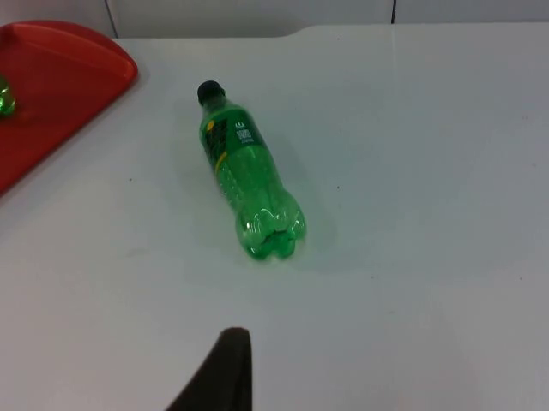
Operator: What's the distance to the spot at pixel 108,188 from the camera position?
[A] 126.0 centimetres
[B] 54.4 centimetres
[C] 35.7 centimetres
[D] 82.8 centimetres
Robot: [B] 54.4 centimetres
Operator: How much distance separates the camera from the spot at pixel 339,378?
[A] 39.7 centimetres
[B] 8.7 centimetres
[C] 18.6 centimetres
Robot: [A] 39.7 centimetres
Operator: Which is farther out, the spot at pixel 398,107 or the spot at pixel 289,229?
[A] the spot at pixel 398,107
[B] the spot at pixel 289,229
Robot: [A] the spot at pixel 398,107
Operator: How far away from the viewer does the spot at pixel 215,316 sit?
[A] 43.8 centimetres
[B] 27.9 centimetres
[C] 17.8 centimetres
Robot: [A] 43.8 centimetres
